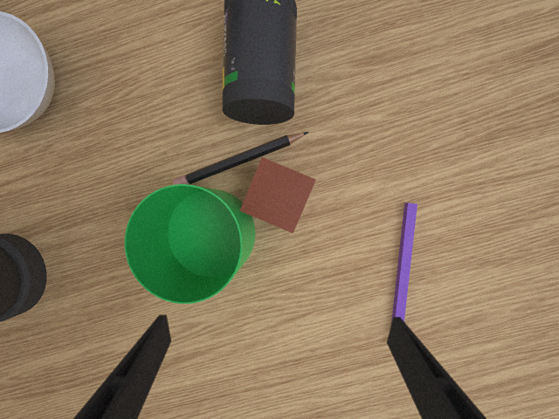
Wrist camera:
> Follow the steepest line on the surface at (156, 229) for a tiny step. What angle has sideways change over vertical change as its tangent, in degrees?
Around 0°
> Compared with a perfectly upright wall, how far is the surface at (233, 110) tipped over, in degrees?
Around 0°
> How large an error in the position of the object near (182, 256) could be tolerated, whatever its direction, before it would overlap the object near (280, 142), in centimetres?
Around 0.8 cm
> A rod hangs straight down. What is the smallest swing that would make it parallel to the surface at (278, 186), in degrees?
Around 90°
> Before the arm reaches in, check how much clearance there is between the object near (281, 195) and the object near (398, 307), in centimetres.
Around 9.3 cm
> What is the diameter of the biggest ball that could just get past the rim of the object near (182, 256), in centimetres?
Around 8.9 cm
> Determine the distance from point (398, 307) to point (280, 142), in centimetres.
Around 19.7 cm
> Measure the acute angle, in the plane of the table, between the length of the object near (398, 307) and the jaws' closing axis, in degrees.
Around 86°
